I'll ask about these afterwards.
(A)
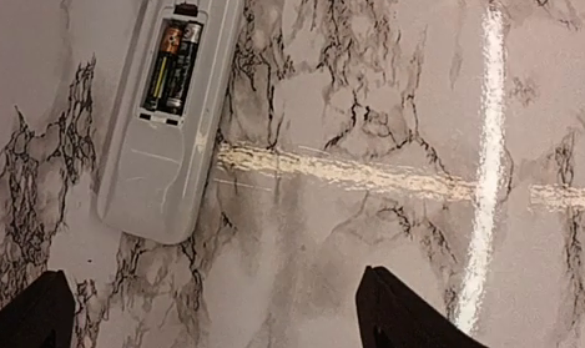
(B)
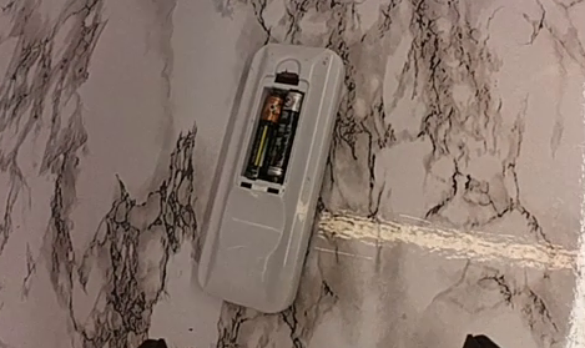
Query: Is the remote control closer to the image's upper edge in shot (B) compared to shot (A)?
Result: No
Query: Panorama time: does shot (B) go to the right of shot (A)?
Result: No
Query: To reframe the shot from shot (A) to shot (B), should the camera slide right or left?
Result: Left
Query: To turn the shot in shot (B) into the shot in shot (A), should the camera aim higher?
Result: No
